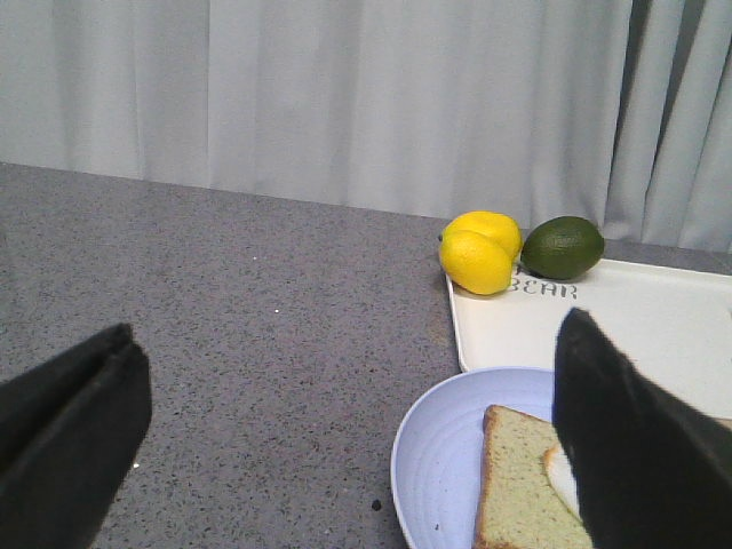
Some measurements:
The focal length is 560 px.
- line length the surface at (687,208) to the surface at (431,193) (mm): 331
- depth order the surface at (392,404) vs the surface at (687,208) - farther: surface at (687,208)
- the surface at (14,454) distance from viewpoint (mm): 65
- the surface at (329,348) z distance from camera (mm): 463
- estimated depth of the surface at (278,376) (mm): 423
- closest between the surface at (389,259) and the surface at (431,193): surface at (389,259)
